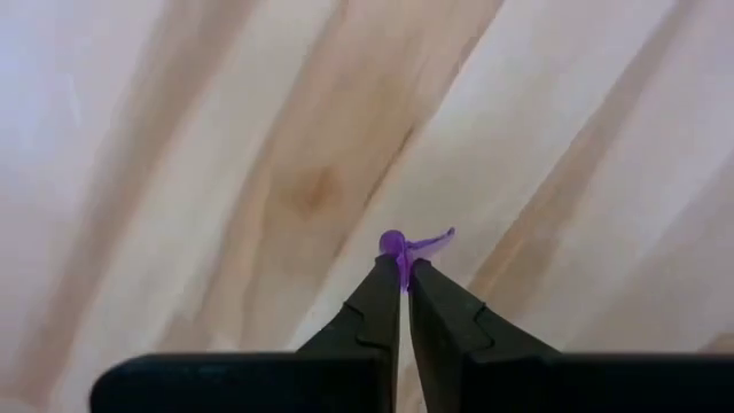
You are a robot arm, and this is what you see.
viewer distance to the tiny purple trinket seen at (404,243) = 5 inches
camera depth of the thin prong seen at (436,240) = 5 inches
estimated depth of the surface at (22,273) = 5 inches
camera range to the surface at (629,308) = 5 inches
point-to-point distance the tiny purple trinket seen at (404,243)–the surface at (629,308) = 3 inches
